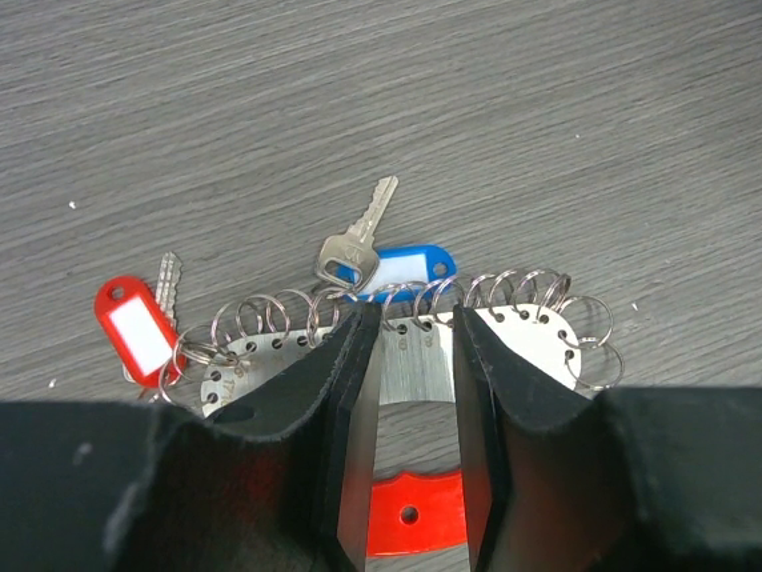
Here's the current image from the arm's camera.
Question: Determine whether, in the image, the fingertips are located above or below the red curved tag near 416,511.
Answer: above

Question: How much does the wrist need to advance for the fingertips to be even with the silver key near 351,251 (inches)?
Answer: 2.3

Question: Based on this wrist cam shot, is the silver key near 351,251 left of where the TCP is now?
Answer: yes

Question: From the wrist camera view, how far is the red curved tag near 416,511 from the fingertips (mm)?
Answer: 93

